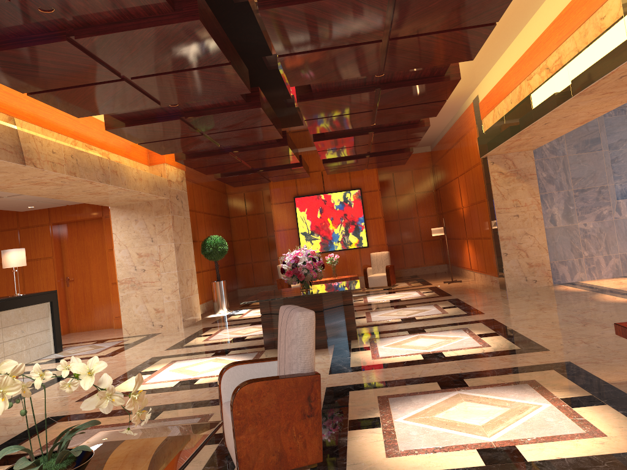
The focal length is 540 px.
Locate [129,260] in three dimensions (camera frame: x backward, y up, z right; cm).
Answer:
(-1144, -99, -388)

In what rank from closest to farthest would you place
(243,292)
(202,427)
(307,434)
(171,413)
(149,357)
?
(202,427), (307,434), (171,413), (149,357), (243,292)

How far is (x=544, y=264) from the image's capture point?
10.8 m

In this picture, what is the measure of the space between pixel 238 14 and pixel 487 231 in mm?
7470

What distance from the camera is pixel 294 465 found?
10.8 feet

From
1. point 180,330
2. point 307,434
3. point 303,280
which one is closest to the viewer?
point 307,434

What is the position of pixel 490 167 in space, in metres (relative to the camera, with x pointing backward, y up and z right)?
(-10.97, 0.93, 3.57)

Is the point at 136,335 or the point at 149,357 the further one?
the point at 136,335

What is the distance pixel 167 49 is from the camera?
489cm

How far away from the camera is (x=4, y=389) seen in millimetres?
1934

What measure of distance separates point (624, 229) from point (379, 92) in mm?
6683

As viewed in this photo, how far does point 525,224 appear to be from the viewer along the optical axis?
10861mm

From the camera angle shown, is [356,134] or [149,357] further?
[356,134]

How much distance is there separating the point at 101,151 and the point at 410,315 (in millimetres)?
5986

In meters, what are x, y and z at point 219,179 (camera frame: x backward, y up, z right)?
(-13.29, 0.84, -2.30)

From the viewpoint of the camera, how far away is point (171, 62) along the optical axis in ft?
17.1

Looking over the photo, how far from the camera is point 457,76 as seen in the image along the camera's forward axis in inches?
278

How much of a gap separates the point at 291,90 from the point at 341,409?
21.3ft

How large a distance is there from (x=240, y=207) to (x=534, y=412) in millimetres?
15112

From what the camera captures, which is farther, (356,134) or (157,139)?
(356,134)

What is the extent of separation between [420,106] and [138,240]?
6.57 meters

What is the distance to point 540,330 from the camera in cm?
664

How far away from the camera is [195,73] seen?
560 cm
